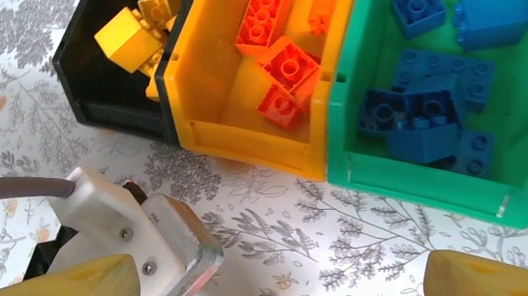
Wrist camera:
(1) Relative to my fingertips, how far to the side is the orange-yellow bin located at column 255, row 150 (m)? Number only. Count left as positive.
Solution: 0.016
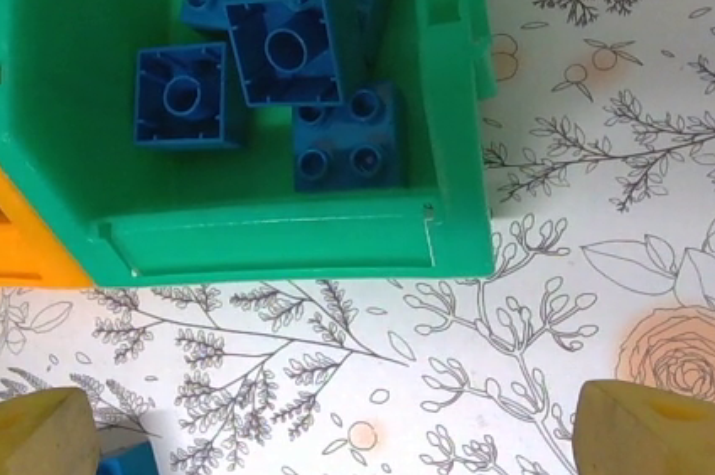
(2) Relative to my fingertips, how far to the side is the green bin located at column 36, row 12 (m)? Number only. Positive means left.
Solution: 0.077
